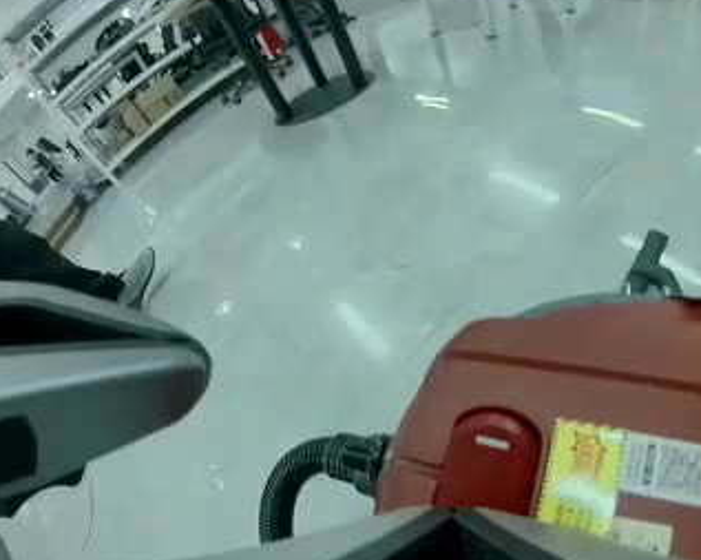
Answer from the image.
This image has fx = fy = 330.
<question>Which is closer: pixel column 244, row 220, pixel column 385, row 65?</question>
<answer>pixel column 244, row 220</answer>
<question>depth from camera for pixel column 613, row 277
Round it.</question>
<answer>about 0.5 m</answer>
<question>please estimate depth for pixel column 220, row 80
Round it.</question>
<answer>about 3.3 m</answer>
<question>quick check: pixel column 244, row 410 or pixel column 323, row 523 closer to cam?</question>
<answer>pixel column 323, row 523</answer>
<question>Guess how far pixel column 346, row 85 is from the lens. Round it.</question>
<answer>about 1.7 m</answer>
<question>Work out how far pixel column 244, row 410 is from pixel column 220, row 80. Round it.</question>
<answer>about 3.6 m</answer>
